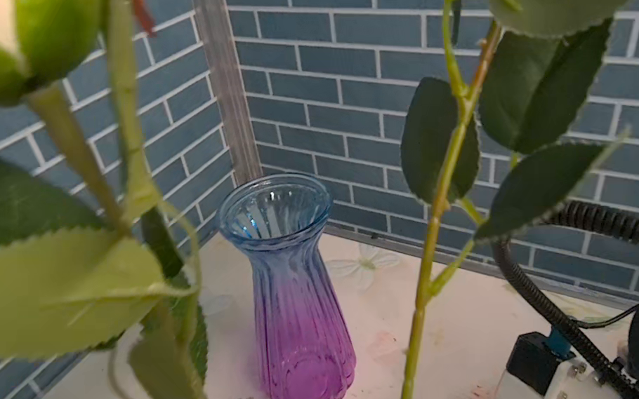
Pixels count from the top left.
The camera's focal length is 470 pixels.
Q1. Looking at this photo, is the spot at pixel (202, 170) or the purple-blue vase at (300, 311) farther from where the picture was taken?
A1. The spot at pixel (202, 170).

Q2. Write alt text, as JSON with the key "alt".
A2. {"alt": "A two-tone glass-like vase in a tiled-look corner, seen between leafy green stems, with a black ribbed tube at the right"}

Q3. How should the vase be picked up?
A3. Grip it gently around its narrow neck and lift slowly, since it looks like glass and could be slippery or break.

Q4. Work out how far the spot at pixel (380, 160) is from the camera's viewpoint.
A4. About 70.3 cm.

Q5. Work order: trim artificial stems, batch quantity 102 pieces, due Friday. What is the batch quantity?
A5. 102 pieces

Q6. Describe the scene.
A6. A ribbed, see-through vase that fades from blue to purple stands on a pale surface with a floral pattern, in a corner with blue-grey brick-patterned walls. Green leaves and stems fill the foreground on both sides. At the right there is a black ribbed tube and a small black and white device.

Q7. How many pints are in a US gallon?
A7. 8 pints

